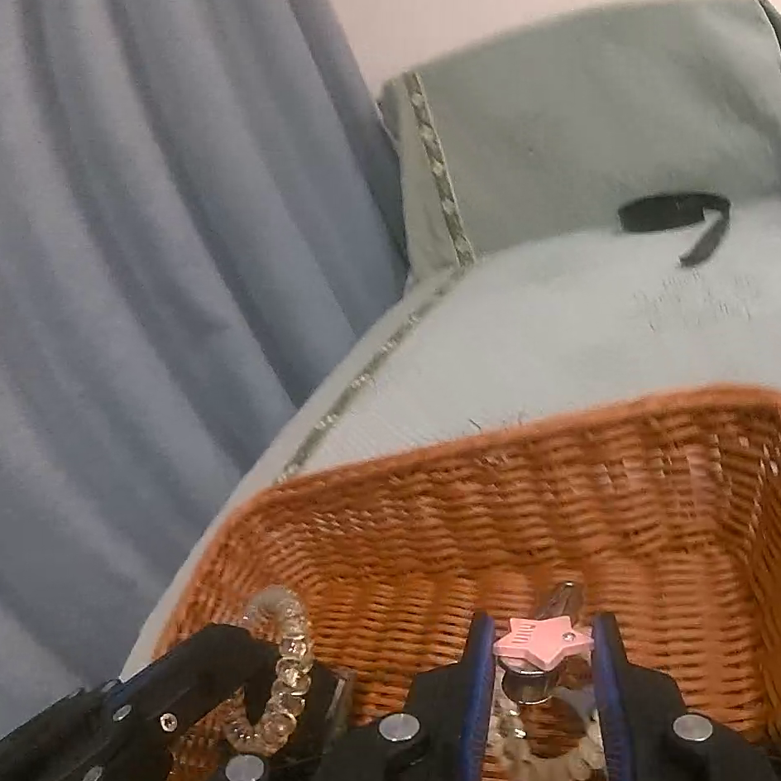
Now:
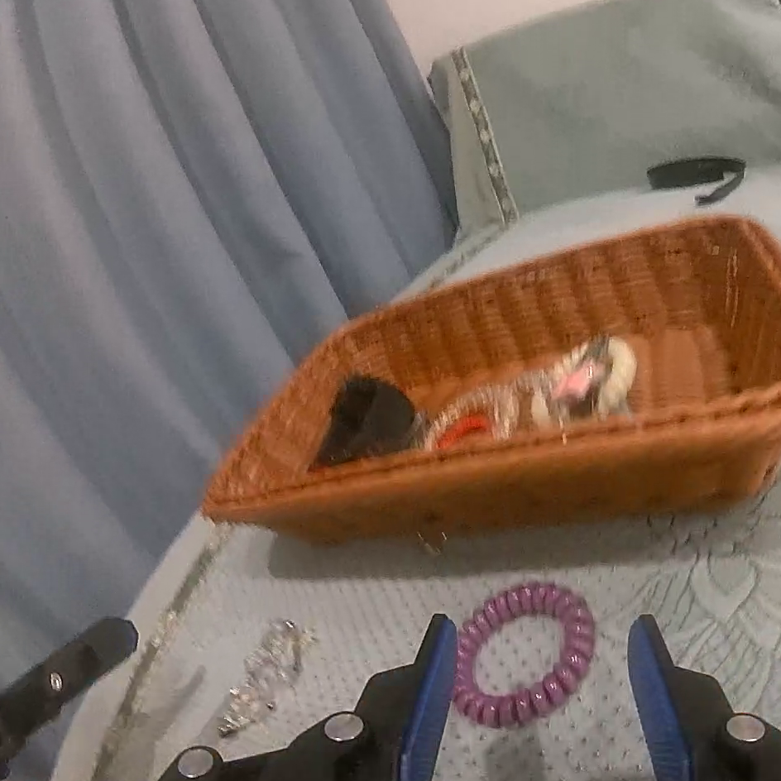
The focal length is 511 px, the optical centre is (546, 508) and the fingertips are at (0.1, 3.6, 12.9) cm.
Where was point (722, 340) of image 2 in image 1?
[743, 581]
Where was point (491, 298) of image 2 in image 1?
[425, 489]
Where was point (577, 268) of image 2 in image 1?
[543, 456]
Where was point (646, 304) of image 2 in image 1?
[640, 513]
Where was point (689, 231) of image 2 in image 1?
[708, 413]
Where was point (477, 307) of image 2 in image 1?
[409, 497]
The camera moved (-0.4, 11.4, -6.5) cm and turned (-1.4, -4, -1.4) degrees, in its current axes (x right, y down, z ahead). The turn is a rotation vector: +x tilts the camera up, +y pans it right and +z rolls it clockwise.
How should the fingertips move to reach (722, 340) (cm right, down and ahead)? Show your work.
In image 1: (743, 581)
Lens distortion: too large to triangulate
Depth by eye ~ 24.6 cm
Right of the camera ~ 9.2 cm
Down from the camera ~ -8.8 cm
Offset = (right, down, depth) - fingertips = (9.2, -8.8, 24.6) - (0.1, 3.6, 12.9) = (9.1, -12.4, 11.7) cm
Between the fingers? no
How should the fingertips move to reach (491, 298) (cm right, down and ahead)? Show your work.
In image 1: (425, 489)
Lens distortion: too large to triangulate
Depth by eye ~ 29.5 cm
Right of the camera ~ -3.4 cm
Down from the camera ~ -13.0 cm
Offset = (right, down, depth) - fingertips = (-3.4, -13.0, 29.5) - (0.1, 3.6, 12.9) = (-3.5, -16.6, 16.6) cm
Between the fingers? no
